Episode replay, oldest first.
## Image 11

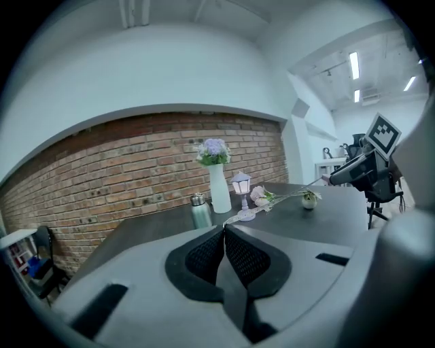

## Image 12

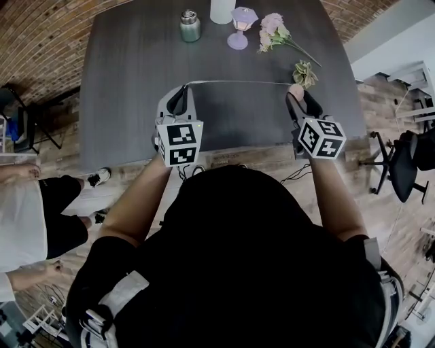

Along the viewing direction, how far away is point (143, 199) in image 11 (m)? 0.563
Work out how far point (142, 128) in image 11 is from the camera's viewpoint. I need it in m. 0.562
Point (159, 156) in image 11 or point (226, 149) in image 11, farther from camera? point (159, 156) in image 11
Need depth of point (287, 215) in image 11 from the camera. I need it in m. 0.330
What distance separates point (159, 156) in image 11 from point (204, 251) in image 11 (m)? 0.684
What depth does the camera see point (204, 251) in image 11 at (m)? 0.071
